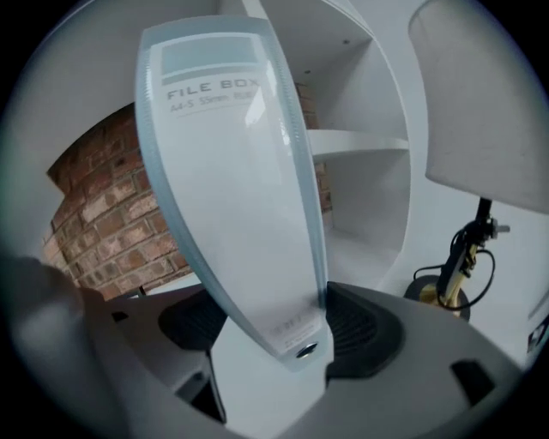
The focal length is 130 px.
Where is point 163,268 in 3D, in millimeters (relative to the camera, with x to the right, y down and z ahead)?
(-328, 146, 289)

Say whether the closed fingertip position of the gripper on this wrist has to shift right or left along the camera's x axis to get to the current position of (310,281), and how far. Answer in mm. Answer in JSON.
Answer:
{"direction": "right", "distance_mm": 26}

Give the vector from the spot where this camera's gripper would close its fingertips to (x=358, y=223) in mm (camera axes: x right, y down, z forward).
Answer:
(234, -38, 225)

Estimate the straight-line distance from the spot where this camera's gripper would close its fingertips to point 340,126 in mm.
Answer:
360

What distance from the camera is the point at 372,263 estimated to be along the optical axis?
255 millimetres

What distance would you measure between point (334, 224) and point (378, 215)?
0.511 ft

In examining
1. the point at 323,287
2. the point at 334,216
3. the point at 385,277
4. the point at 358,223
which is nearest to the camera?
the point at 323,287

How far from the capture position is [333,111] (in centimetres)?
25.8

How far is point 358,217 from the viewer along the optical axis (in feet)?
1.066

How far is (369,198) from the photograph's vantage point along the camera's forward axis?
276mm

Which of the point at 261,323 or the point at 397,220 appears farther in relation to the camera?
the point at 397,220

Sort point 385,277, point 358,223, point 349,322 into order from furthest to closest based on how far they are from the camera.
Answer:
point 358,223 → point 385,277 → point 349,322

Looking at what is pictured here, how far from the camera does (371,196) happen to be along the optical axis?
0.879ft

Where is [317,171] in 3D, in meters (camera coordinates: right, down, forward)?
(0.127, -0.148, 0.385)

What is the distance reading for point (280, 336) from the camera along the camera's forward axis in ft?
0.232

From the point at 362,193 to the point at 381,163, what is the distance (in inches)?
3.47

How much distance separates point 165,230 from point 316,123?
0.521m

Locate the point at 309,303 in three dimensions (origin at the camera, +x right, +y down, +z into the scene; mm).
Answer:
(20, 54, 73)

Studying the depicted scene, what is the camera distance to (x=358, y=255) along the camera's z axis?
29.0cm

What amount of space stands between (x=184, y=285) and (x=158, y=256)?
0.402 feet

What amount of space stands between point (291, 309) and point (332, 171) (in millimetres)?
371

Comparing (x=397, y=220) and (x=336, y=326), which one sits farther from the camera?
(x=397, y=220)

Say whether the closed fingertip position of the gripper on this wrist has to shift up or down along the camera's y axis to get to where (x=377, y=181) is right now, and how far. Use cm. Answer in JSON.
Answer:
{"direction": "up", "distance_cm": 13.5}

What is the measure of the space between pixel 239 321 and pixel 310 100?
0.486 m

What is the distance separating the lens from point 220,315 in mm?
68

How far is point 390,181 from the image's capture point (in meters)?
0.214

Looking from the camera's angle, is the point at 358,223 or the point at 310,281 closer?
the point at 310,281
